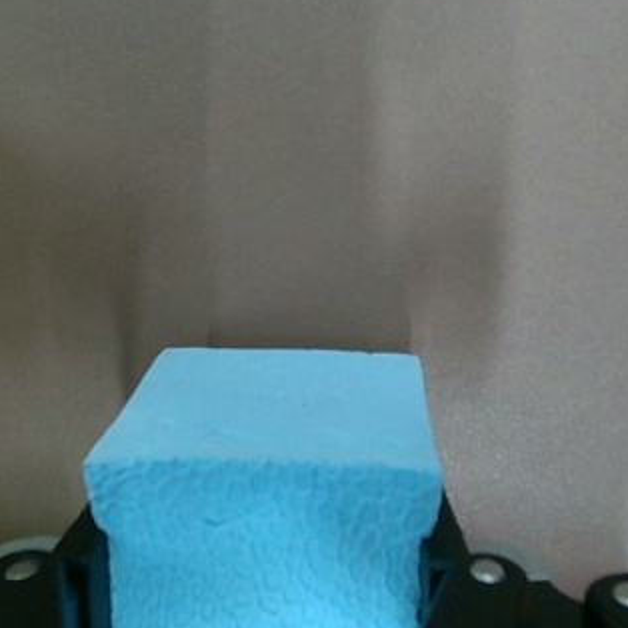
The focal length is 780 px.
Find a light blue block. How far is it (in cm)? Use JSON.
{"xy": [267, 483], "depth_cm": 12.5}
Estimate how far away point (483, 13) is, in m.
0.174
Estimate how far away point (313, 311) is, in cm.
18.6
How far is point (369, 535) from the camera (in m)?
0.126
